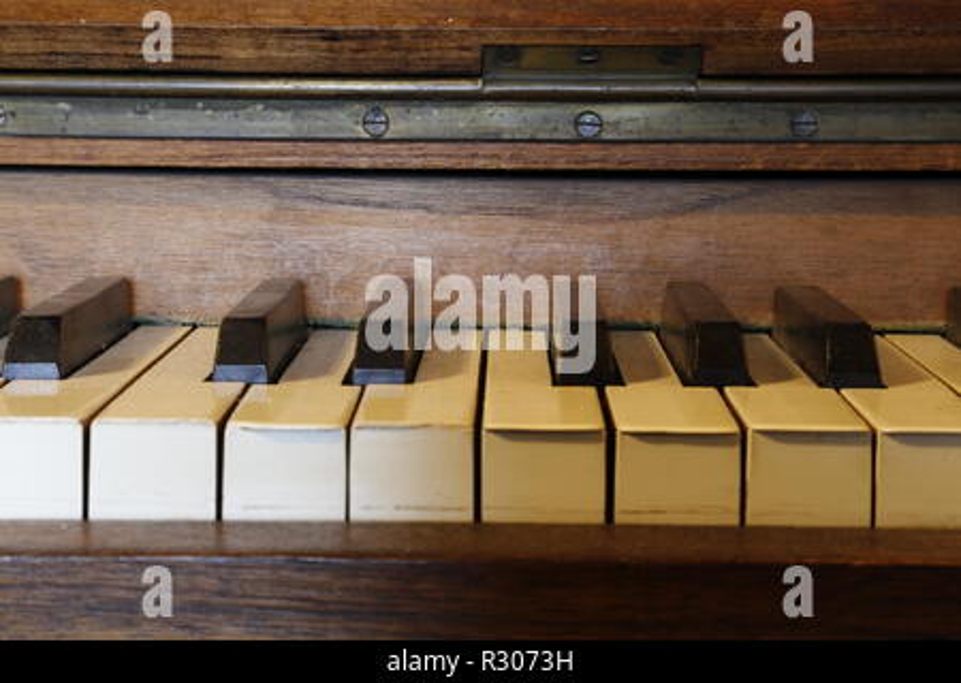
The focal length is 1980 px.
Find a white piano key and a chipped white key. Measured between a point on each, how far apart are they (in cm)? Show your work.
White piano key: at (293, 438), depth ≈ 36.9 cm
Chipped white key: at (671, 442), depth ≈ 36.8 cm
Offset across the image ≈ 7.0 cm
Depth offset = 36.9 − 36.8 = 0.1 cm
Distance = √(offset across the image² + depth offset²) = √(7.0² + 0.1²) = 7.0 cm
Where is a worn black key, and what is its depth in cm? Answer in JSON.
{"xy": [825, 338], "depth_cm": 40.1}
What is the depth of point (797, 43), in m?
0.415
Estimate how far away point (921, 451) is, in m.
0.368
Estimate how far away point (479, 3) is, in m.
0.422
